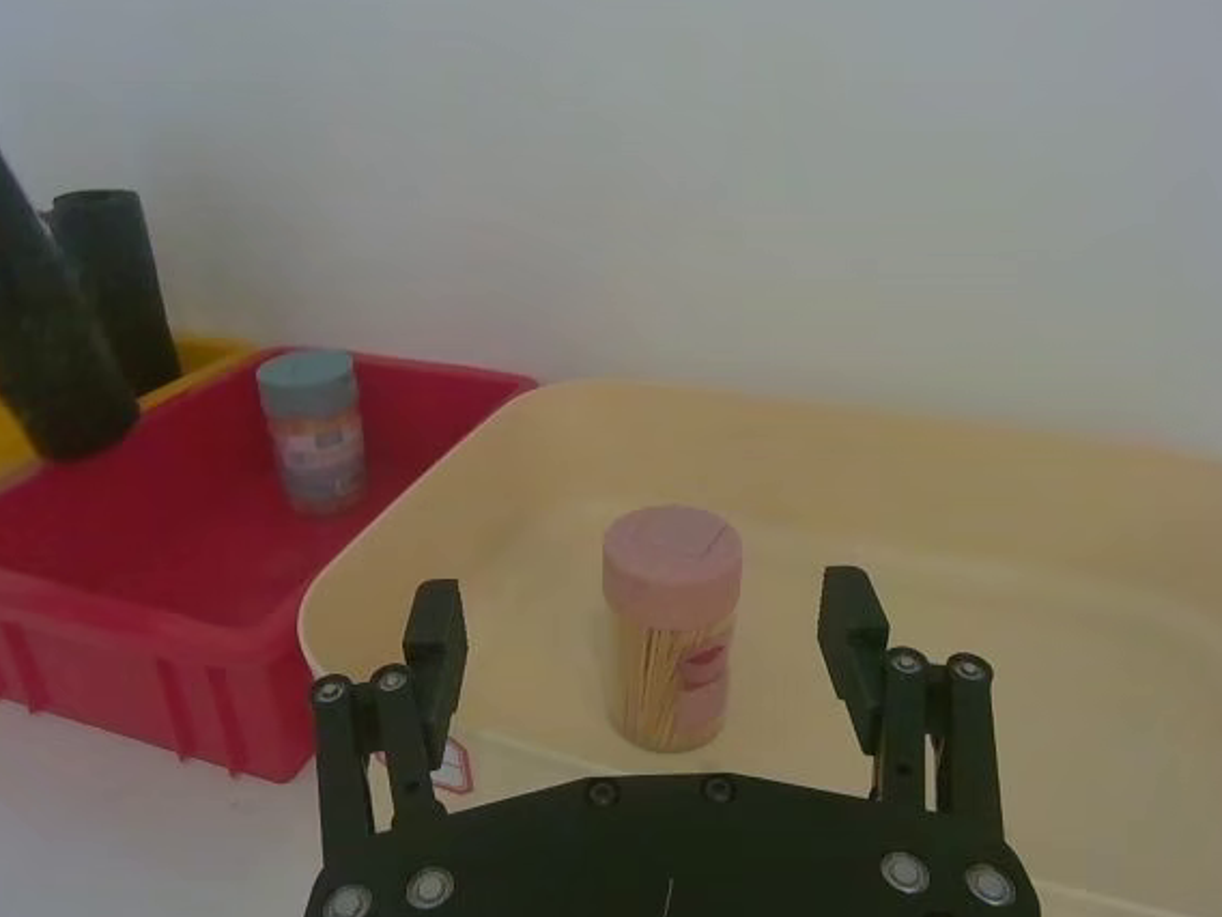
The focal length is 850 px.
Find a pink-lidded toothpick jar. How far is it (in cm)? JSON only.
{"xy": [668, 625], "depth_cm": 28.9}
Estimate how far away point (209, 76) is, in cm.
46.0
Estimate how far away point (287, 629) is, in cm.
27.4
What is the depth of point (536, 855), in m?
0.106
